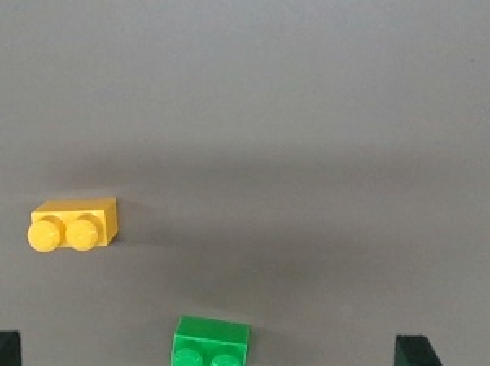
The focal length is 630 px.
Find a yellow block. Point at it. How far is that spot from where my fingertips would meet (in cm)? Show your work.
Where the fingertips would meet: pixel (211, 347), depth ≈ 16.4 cm
Yellow block: pixel (80, 225), depth ≈ 50.3 cm
Forward = object depth - fingertip depth = 50.3 - 16.4 = 33.9 cm
Right of the fingertips ≈ -12.5 cm
Down from the fingertips ≈ 3.0 cm
Straight-line distance = √(forward² + right² + down²) = √(33.9² + (-12.5)² + 3.0²) = 36.3 cm
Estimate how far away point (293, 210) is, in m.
0.551
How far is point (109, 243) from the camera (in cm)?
56.5
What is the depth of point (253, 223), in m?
0.554
